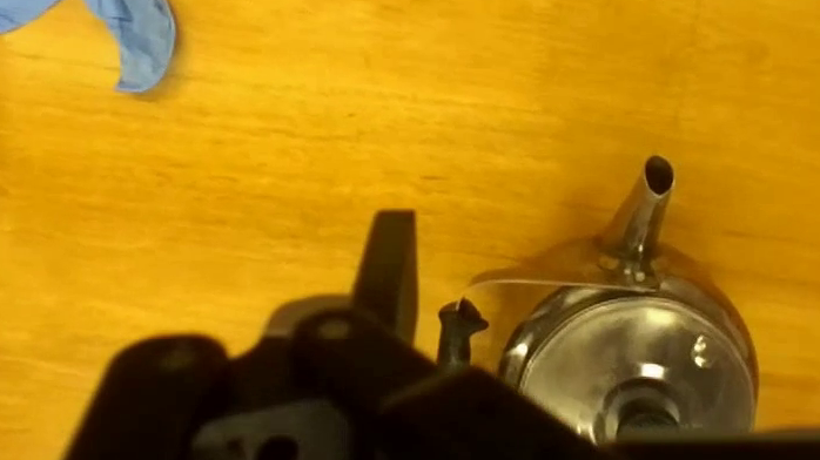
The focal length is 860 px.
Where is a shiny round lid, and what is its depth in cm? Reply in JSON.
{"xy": [633, 369], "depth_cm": 33.6}
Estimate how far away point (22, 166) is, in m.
0.398
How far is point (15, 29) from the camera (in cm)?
38.8
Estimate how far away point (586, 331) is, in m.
0.332
